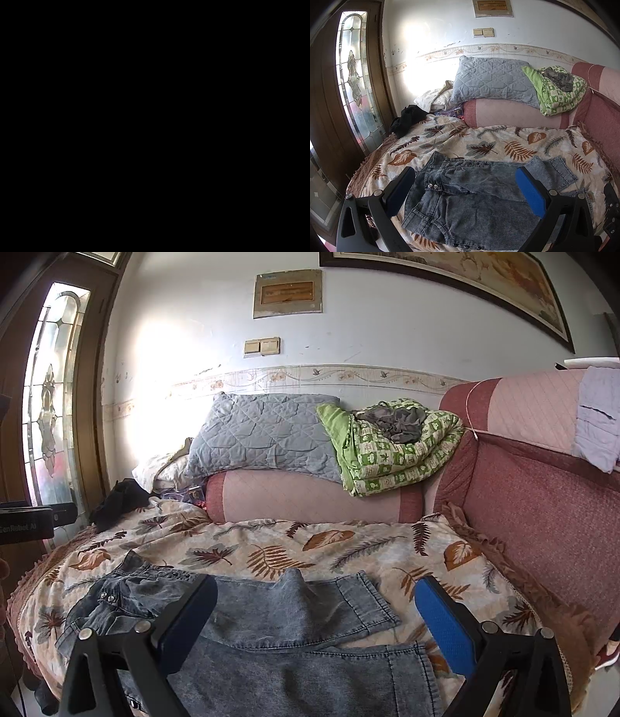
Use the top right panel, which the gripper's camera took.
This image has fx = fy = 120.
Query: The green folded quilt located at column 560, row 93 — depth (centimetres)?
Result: 50.9 cm
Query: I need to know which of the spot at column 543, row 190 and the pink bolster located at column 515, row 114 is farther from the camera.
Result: the pink bolster located at column 515, row 114
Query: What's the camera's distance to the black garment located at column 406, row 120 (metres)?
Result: 0.776 m
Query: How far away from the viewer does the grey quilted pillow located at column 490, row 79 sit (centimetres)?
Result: 69.4 cm
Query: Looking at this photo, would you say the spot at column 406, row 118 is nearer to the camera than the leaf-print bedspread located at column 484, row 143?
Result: nope
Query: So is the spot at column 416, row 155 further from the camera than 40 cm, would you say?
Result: yep
